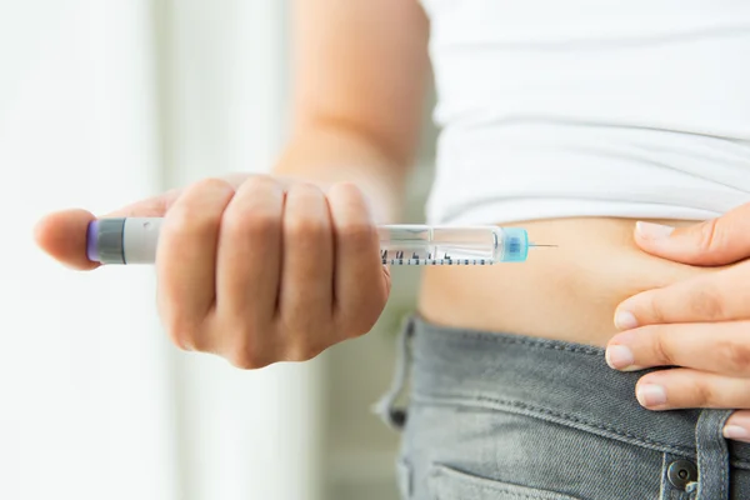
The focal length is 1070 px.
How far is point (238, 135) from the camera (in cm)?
58.3
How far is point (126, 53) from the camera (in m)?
0.437
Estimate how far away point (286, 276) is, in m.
0.325
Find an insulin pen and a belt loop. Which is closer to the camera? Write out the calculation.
Insulin pen: pixel (394, 244), depth ≈ 35.7 cm
Belt loop: pixel (398, 380), depth ≈ 48.4 cm
Depths: 35.7 < 48.4
Closer: insulin pen
